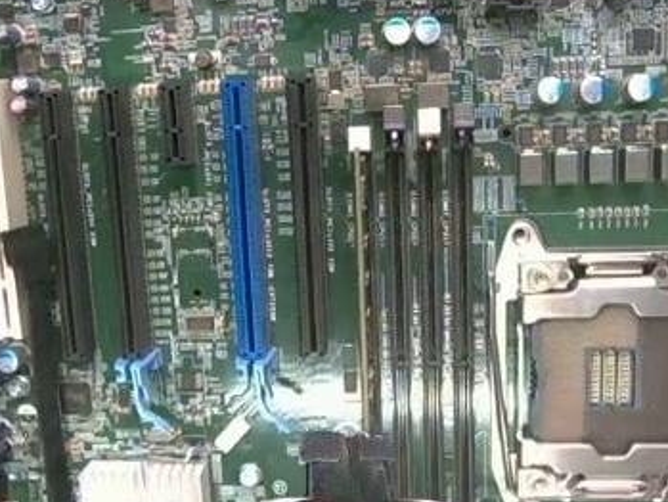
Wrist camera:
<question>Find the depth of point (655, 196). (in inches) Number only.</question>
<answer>9.5</answer>
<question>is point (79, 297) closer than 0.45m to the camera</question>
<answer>yes</answer>
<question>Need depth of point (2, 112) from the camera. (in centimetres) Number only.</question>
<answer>24.0</answer>
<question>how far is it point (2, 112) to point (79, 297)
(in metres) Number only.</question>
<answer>0.066</answer>
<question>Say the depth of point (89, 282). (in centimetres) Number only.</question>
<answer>25.9</answer>
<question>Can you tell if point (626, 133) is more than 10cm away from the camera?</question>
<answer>yes</answer>
